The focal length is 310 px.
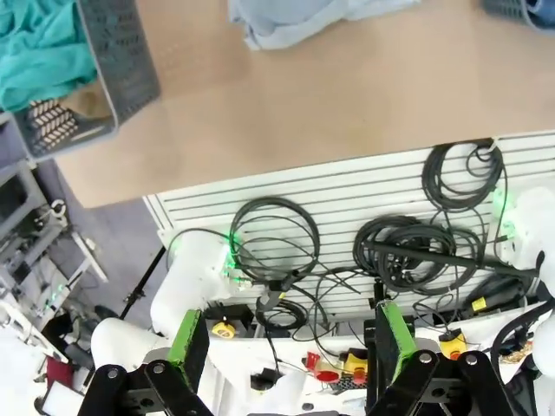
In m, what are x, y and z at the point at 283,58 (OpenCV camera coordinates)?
(0.008, -0.195, 0.378)

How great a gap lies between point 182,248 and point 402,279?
0.561 metres

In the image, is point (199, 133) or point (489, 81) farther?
point (199, 133)

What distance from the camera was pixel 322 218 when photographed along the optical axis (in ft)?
2.270

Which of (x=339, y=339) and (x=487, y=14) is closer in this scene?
(x=487, y=14)

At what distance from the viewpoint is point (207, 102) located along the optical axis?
43.2 centimetres

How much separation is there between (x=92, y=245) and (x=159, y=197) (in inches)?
68.28

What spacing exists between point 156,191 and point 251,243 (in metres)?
0.298

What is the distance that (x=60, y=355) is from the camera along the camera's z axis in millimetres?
1530

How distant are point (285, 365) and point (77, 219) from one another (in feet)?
6.006

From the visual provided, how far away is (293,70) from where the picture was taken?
0.386 metres

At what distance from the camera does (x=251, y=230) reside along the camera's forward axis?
2.438ft

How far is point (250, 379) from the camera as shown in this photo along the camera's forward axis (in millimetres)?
1065

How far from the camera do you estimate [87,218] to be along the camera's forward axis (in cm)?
193.3

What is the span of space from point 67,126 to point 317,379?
971 mm

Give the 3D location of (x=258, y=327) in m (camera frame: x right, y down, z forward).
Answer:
(-0.057, 0.375, 0.953)

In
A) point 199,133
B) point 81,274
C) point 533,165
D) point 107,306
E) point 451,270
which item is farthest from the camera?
point 107,306

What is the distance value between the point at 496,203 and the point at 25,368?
9.234ft

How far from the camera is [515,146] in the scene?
49.8cm

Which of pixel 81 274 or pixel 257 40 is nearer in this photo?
pixel 257 40

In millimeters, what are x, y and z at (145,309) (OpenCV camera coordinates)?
(-1117, 858, 2434)

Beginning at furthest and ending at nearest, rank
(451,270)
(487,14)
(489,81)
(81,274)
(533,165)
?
1. (81,274)
2. (451,270)
3. (533,165)
4. (489,81)
5. (487,14)

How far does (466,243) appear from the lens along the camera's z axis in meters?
0.649
